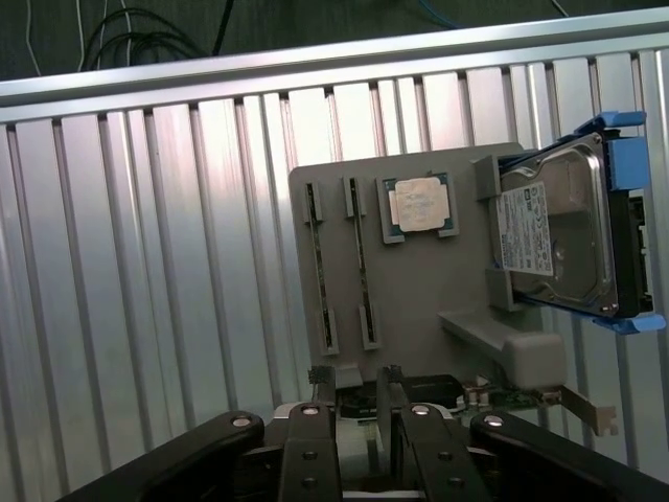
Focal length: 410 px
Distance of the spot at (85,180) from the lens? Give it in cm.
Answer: 35.8 centimetres
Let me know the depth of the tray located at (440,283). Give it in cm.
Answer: 35.9 centimetres
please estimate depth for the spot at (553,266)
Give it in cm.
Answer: 26.4 centimetres
